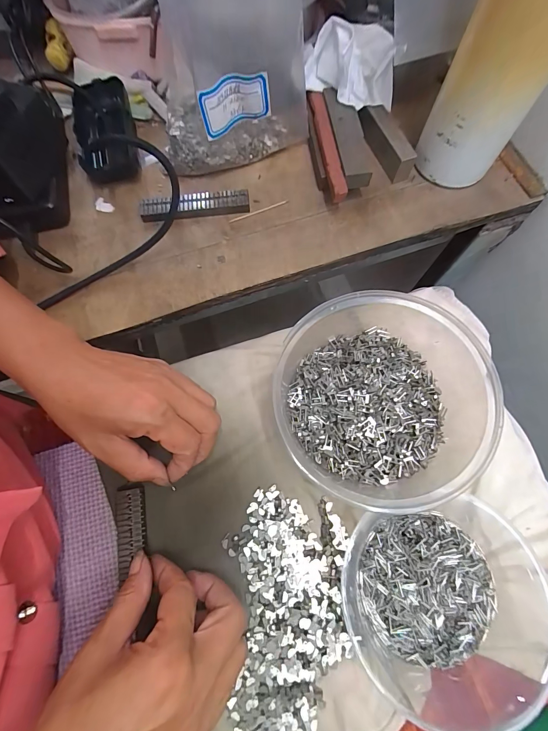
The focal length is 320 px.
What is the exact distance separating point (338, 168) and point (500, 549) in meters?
0.330

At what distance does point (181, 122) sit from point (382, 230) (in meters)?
0.205

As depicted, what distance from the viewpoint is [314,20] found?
27.0 centimetres

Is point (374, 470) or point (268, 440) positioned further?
point (268, 440)

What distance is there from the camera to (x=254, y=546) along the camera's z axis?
9.28 inches

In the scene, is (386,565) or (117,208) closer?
(386,565)

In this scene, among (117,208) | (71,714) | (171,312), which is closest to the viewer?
(71,714)

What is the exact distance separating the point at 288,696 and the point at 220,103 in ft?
1.390

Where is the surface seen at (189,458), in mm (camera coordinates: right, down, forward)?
(-57, 63, 218)

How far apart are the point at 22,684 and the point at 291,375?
248mm

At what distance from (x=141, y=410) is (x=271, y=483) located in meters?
0.116

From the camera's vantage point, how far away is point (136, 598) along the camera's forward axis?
0.197 m

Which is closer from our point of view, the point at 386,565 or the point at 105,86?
the point at 386,565

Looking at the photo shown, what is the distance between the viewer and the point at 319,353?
24.3 centimetres

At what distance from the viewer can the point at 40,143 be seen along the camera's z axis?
262 millimetres

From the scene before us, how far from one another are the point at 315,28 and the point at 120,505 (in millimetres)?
423

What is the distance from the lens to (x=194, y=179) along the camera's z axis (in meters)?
0.311

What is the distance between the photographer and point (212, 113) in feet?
0.831

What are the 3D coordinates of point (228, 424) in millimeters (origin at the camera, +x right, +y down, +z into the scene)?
(-38, 48, 264)

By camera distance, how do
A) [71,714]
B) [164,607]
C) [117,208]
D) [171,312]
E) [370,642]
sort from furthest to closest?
1. [117,208]
2. [171,312]
3. [370,642]
4. [164,607]
5. [71,714]

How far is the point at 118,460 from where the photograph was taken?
0.210 metres

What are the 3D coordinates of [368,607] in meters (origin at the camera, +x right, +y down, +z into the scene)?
(0.062, 0.159, 0.212)

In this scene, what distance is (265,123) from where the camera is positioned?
30.9 cm
